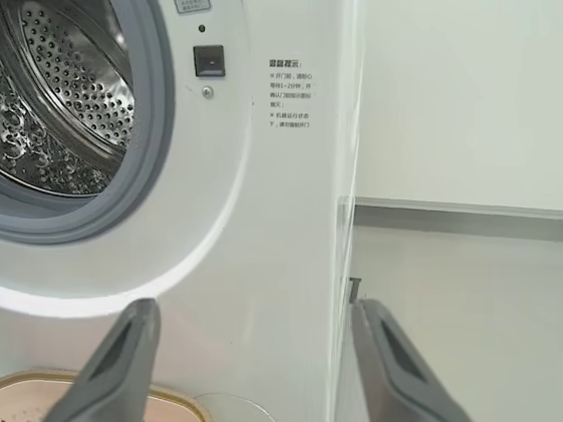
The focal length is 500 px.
Question: Distance, the point at [88, 2] to the point at [307, 290] (cm)?
Answer: roughly 52.4 cm

Question: How far into the scene is the point at [529, 57], counting from the camera (cm)?
Answer: roughly 83.4 cm

Question: Could you estimate how far the point at [88, 2] is from the camera (cm)?
Answer: roughly 67.1 cm

